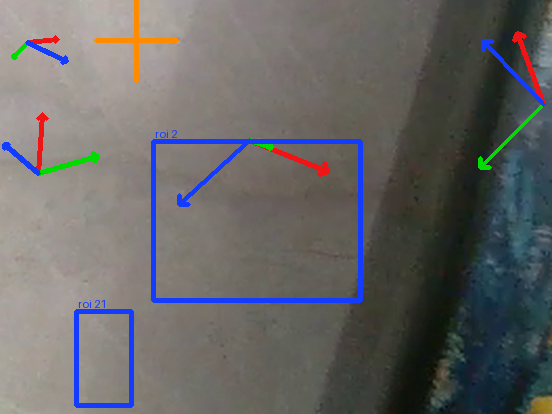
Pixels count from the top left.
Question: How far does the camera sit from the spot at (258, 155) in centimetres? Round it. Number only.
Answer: 17

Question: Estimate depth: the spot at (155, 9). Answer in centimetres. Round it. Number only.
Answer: 15

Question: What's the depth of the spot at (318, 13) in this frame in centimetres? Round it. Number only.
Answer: 16

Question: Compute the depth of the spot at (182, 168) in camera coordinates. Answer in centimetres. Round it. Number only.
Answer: 16

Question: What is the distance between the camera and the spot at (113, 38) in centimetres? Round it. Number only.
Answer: 15

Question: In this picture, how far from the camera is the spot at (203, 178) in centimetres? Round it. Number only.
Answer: 16

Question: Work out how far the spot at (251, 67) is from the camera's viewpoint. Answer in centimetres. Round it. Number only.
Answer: 16

